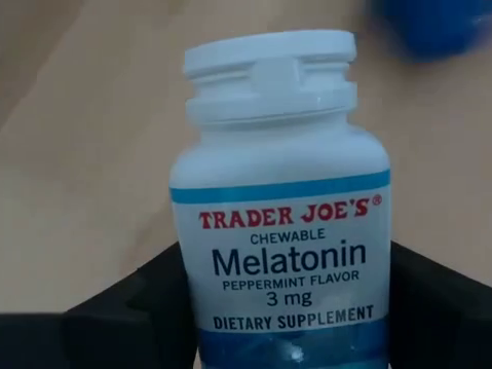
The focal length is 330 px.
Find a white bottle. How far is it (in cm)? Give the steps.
Position in the image: (281, 178)
Edges: (173, 199), (389, 199)
Size in the image = 389 - 173 = 216 px
Physical size ~ 4.6 cm
Distance from the camera = focal length * physical size / size in the image = 330 * 4.6 / 216 = 7.0 cm
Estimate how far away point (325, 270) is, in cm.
6.7
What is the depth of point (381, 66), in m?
0.193
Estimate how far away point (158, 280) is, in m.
0.071
